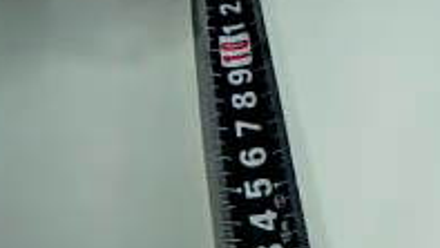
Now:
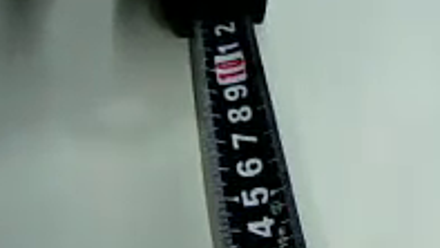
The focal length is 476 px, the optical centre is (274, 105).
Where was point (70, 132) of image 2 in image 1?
[75, 60]
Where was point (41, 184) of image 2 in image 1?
[46, 108]
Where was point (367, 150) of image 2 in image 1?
[357, 77]
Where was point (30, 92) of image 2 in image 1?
[38, 25]
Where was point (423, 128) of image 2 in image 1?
[411, 59]
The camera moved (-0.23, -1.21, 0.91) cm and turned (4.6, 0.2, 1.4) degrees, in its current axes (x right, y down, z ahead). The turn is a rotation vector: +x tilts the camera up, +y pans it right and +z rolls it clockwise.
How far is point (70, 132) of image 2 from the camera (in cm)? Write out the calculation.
Match in image 1: (75, 60)
Lens distortion: too large to triangulate
Estimated depth ≈ 16.9 cm
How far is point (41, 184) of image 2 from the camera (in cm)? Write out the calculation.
Match in image 1: (46, 108)
Lens distortion: too large to triangulate
Estimated depth ≈ 15.8 cm
